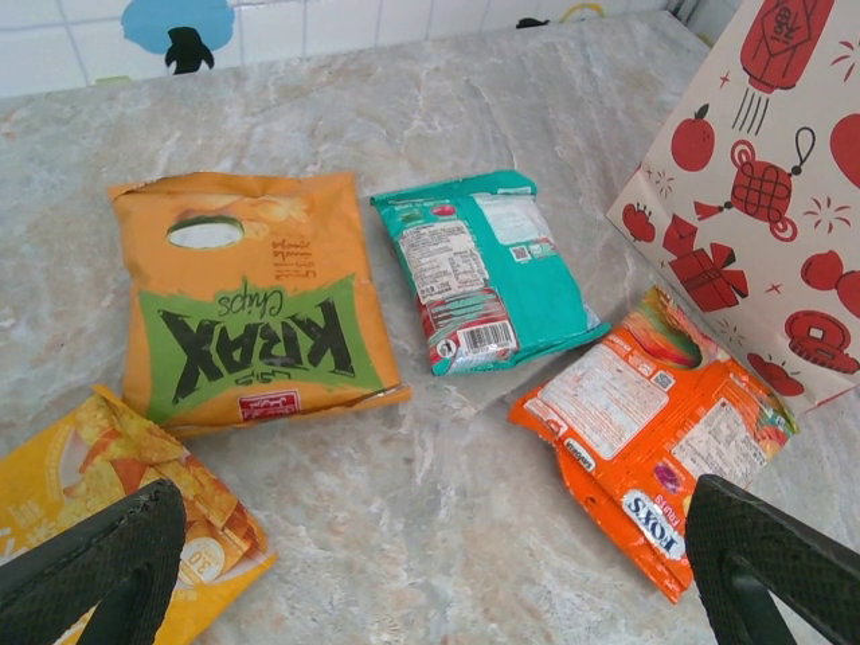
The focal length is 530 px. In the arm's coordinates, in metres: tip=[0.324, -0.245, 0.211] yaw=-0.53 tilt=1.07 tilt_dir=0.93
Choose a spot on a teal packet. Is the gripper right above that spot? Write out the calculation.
Teal packet: pixel (484, 276)
Where the gripper would land: (354, 607)
Error right in the picture ≈ 0.069 m
Error up in the picture ≈ 0.192 m
Picture right, in the arm's axes = (cos(yaw), sin(yaw)) = (cos(-0.53), sin(-0.53)) = (0.863, -0.506)
Picture up, in the arm's axes = (-sin(yaw), cos(yaw)) = (0.506, 0.863)
Move = error right × picture right + error up × picture up = 0.069 × (0.863, -0.506) + 0.192 × (0.506, 0.863) = (0.157, 0.131) m
Goal = tip + move = (0.324, -0.245) + (0.157, 0.131) = (0.481, -0.114) m
Length of the move = √(0.157² + 0.131²) = 0.204 m
Lined up (within 0.02 m)? 0.204 ≥ 0.02, so no
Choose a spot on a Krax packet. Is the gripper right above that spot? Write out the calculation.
Krax packet: pixel (249, 316)
Where the gripper would land: (354, 607)
Error right in the picture ≈ -0.073 m
Error up in the picture ≈ 0.146 m
Picture right, in the arm's axes = (cos(yaw), sin(yaw)) = (cos(-0.53), sin(-0.53)) = (0.863, -0.506)
Picture up, in the arm's axes = (-sin(yaw), cos(yaw)) = (0.506, 0.863)
Move = error right × picture right + error up × picture up = -0.073 × (0.863, -0.506) + 0.146 × (0.506, 0.863) = (0.011, 0.163) m
Goal = tip + move = (0.324, -0.245) + (0.011, 0.163) = (0.335, -0.082) m
Length of the move = √(0.011² + 0.163²) = 0.163 m
Lined up (within 0.02 m)? 0.163 ≥ 0.02, so no
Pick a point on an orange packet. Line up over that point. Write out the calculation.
Orange packet: pixel (659, 417)
Where the gripper would land: (354, 607)
Error right in the picture ≈ 0.175 m
Error up in the picture ≈ 0.103 m
Picture right, in the arm's axes = (cos(yaw), sin(yaw)) = (cos(-0.53), sin(-0.53)) = (0.863, -0.506)
Picture up, in the arm's axes = (-sin(yaw), cos(yaw)) = (0.506, 0.863)
Move = error right × picture right + error up × picture up = 0.175 × (0.863, -0.506) + 0.103 × (0.506, 0.863) = (0.203, 0.000) m
Goal = tip + move = (0.324, -0.245) + (0.203, 0.000) = (0.527, -0.245) m
Length of the move = √(0.203² + 0.000²) = 0.203 m
Lined up before moving (within 0.02 m)? 0.203 ≥ 0.02, so no
